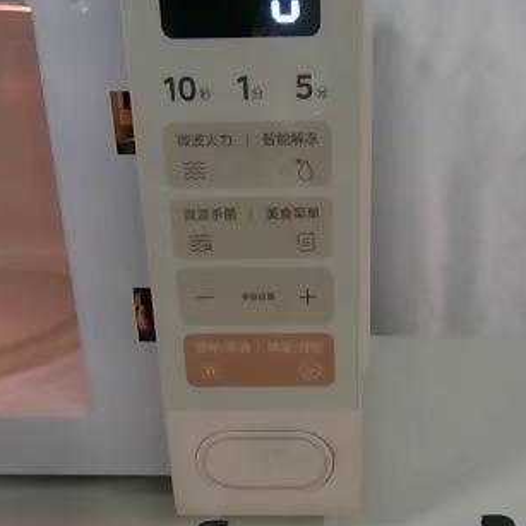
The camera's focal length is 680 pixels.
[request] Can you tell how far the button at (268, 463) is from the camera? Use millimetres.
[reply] That's 283 mm.
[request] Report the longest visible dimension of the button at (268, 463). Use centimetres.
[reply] around 5.7 cm
